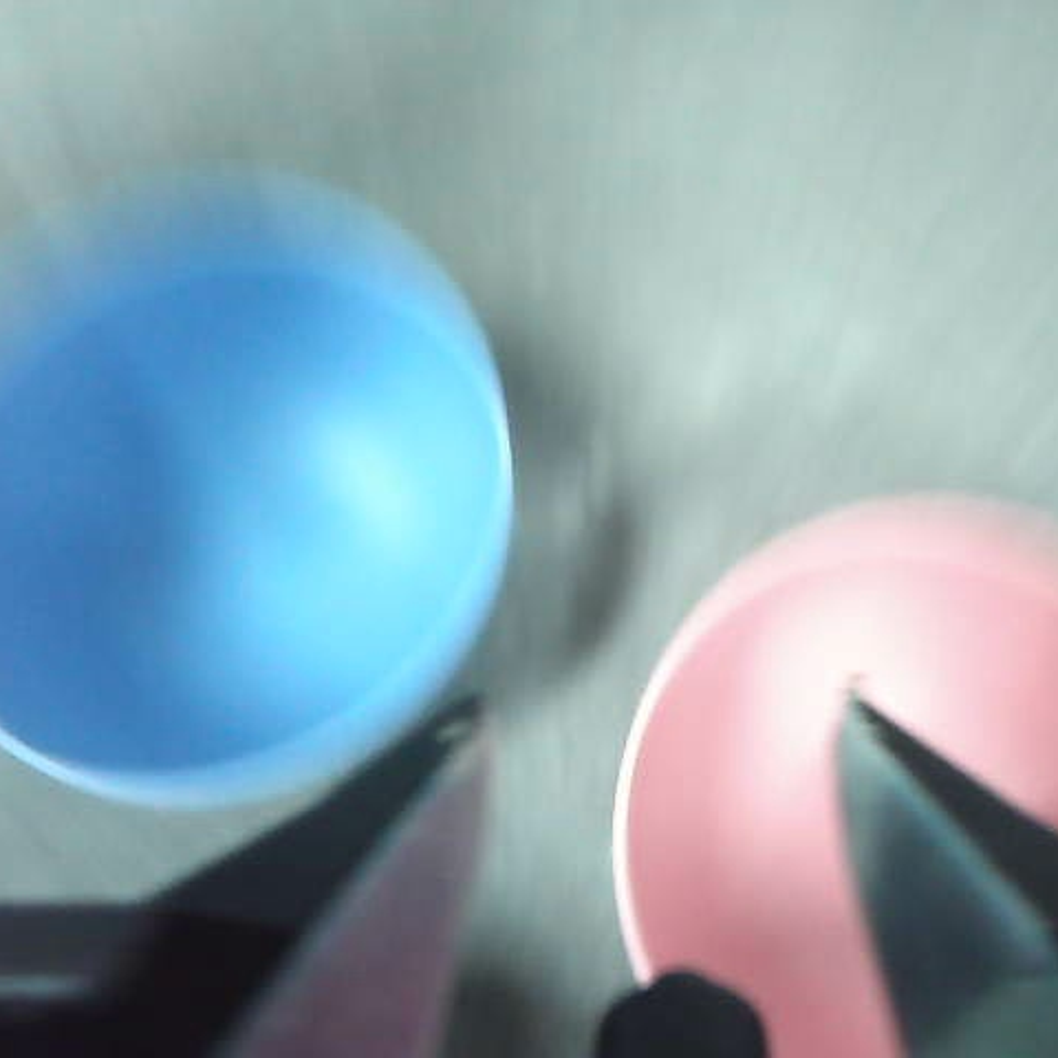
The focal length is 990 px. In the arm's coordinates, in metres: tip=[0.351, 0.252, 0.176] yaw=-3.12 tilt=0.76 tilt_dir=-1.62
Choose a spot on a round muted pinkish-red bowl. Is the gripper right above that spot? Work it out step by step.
Round muted pinkish-red bowl: pixel (1023, 684)
Going straight down, the gripper lands at: (631, 806)
Error right in the picture ≈ 0.115 m
Error up in the picture ≈ 0.041 m
Picture right, in the arm's axes = (cos(yaw), sin(yaw)) = (cos(-3.12), sin(-3.12)) = (-1.000, -0.022)
Picture up, in the arm's axes = (-sin(yaw), cos(yaw)) = (0.022, -1.000)
Move = error right × picture right + error up × picture up = 0.115 × (-1.000, -0.022) + 0.041 × (0.022, -1.000) = (-0.114, -0.044) m
Goal = tip + move = (0.351, 0.252) + (-0.114, -0.044) = (0.237, 0.208) m
Length of the move = √((-0.114)² + (-0.044)²) = 0.122 m
Lined up (within 0.02 m)? 0.122 ≥ 0.02, so no
